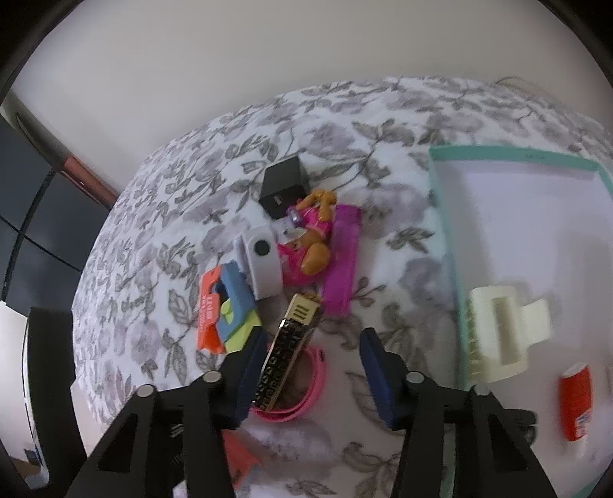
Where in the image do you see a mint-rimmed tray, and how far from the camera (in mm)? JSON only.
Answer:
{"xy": [451, 237], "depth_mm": 126}

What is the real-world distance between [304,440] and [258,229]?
0.479 ft

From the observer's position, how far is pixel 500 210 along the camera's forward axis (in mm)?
138

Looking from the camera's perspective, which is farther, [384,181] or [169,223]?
[169,223]

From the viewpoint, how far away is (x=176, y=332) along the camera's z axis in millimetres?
209

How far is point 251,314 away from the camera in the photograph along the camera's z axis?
0.515 ft

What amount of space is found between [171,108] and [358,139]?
1.896 feet

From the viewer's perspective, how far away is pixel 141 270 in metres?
0.28

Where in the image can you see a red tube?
(575,406)

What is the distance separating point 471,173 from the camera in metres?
0.16

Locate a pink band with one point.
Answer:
[310,393]

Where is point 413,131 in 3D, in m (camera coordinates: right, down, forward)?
(0.109, -0.147, 0.203)

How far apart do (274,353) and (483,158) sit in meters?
0.22

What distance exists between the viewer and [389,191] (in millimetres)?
186

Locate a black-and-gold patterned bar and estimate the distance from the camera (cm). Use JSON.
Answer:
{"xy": [287, 353], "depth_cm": 12.7}

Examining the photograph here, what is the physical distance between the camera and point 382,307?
5.93 inches

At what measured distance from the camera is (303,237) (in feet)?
0.52

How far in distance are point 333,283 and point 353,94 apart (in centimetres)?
30.3

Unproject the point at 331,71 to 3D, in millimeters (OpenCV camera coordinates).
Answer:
(39, -362, 316)

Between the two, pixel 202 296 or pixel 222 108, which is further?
pixel 222 108

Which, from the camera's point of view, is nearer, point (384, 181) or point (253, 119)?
point (384, 181)
